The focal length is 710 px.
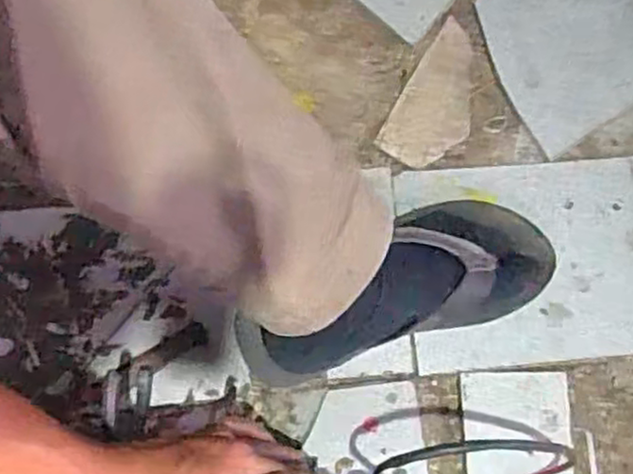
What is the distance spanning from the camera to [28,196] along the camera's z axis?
0.656 meters

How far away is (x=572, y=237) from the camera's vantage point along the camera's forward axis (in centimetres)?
62.1

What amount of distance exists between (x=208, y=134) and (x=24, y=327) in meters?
0.340

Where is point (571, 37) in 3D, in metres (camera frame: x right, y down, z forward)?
(0.253, -0.198, 0.691)

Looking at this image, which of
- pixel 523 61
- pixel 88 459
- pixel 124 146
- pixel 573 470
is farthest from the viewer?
pixel 523 61

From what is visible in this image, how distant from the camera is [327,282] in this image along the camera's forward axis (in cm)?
47.8

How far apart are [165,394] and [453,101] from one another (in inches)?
14.94

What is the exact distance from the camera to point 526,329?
1.962 ft

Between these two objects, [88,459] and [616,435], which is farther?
[616,435]

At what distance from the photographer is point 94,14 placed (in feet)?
1.011

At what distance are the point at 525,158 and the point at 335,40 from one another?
22.9cm

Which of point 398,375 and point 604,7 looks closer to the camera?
point 398,375

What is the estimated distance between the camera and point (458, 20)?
71.6 cm

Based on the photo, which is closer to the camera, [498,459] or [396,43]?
[498,459]

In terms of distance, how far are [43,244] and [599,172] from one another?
506mm

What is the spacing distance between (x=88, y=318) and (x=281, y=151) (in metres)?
0.306

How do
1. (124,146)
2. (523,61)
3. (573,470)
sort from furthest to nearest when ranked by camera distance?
(523,61)
(573,470)
(124,146)

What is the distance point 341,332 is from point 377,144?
0.202 metres

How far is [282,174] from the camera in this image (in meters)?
0.410

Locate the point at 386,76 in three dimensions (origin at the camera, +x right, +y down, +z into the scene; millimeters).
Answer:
(71, -162, 713)

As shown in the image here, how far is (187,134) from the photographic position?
36.3 centimetres

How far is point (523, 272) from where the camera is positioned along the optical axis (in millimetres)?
572

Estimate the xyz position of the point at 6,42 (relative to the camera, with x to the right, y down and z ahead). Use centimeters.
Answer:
(-12.2, -7.6, 28.6)
